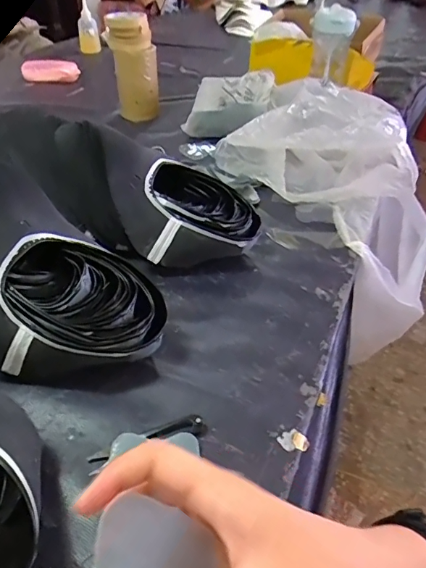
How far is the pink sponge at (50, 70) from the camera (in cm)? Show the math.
Opposite edges: (20, 71), (81, 72)
True size ~ 16.9 cm
Size in the image = sqrt((81 - 20)**2 + (72 - 71)**2) = 61 px
Focal length ~ 440 px
Distance from the camera = focal length * true size / size in the image = 440 * 16.9 / 61 = 121.9 cm
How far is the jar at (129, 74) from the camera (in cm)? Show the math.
Opposite edges: (121, 11), (147, 120)
True size ~ 24.9 cm
Size in the image = sqrt((147 - 121)**2 + (120 - 11)**2) = 112 px
Distance from the camera = focal length * true size / size in the image = 440 * 24.9 / 112 = 97.8 cm
